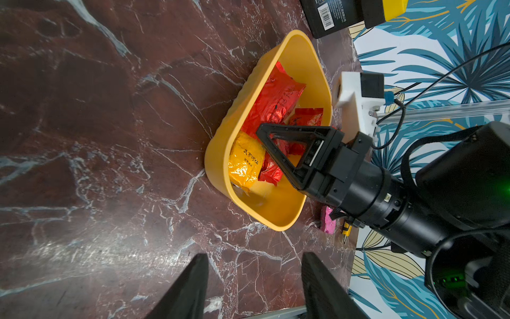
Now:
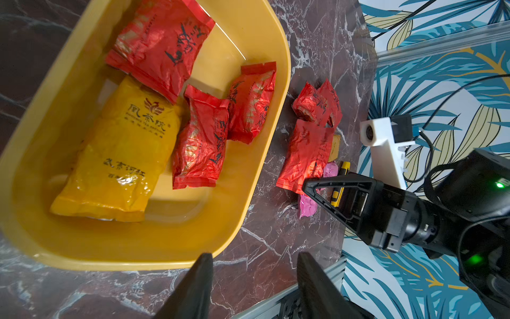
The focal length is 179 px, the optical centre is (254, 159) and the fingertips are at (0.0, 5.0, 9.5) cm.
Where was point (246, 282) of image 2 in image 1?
[278, 282]
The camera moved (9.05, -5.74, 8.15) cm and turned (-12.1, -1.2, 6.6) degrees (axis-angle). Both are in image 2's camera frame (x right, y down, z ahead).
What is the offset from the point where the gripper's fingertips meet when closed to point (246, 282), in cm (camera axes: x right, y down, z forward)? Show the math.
In image 1: (278, 282)
Lens distortion: small
Without the rotation = (278, 282) rotated by (12.1, 1.2, -6.6) degrees = (290, 230)
Shift in y = 230 − 282 = -52 px
Pixels from centre = 230 − 159 = 71 px
Depth = (focal length × move down − pixels from centre × move ahead) ÷ shift = (179 × (-5.74) − 71 × 8.15) ÷ (-52) = (-1027.46 − 578.65) ÷ (-52) = -1606.11 ÷ (-52) = 30.9 cm
Right of the camera ≈ -1.4 cm
Down from the camera ≈ 20.0 cm
Offset = (right, down, depth) − fingertips = (-1.4, 20.0, 30.9) − (0.0, 5.0, 9.5) = (-1.4, 15.0, 21.4) cm
Between the fingers? no
